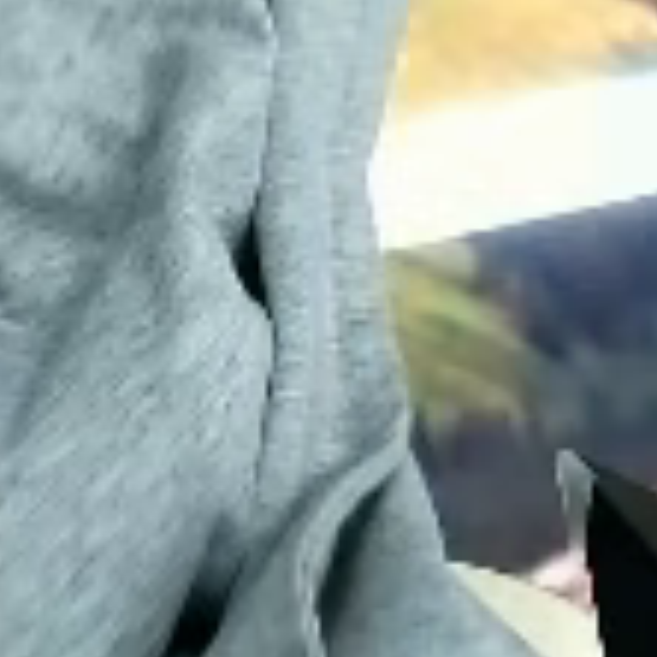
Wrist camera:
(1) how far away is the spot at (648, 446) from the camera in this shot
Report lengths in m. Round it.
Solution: Close to 0.34 meters.
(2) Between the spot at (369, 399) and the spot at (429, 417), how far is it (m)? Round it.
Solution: Somewhere around 0.04 meters.
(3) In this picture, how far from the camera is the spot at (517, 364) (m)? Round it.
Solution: I'd say 0.34 meters.
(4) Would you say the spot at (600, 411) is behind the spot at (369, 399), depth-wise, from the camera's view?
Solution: yes
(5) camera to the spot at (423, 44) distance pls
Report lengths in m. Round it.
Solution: Depth: 0.34 meters.
